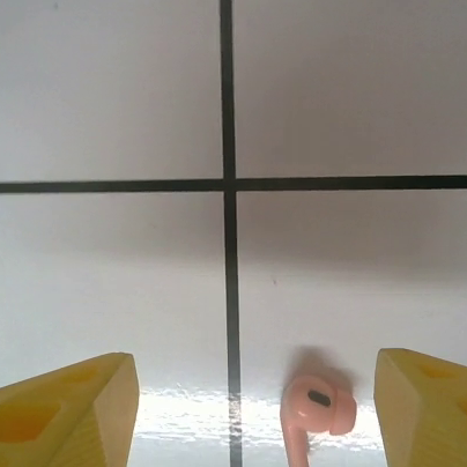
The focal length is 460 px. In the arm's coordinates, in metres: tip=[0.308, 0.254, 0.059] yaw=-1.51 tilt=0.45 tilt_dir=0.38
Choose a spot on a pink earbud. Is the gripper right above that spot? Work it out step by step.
Pink earbud: pixel (317, 406)
Where the gripper would land: (278, 310)
Error right in the image ≈ 0.012 m
Error up in the image ≈ -0.025 m
Image right, in the arm's axes = (cos(yaw), sin(yaw)) = (cos(-1.51), sin(-1.51)) = (0.061, -0.998)
Image up, in the arm's axes = (-sin(yaw), cos(yaw)) = (0.998, 0.061)
Move = error right · image right + error up · image up = 0.012 · (0.061, -0.998) + (-0.025) · (0.998, 0.061) = (-0.024, -0.014) m
New position = tip + move = (0.308, 0.254) + (-0.024, -0.014) = (0.284, 0.240) m
Length of the move = √((-0.024)² + (-0.014)²) = 0.028 m
Lined up (within 0.02 m)? 0.028 ≥ 0.02, so no
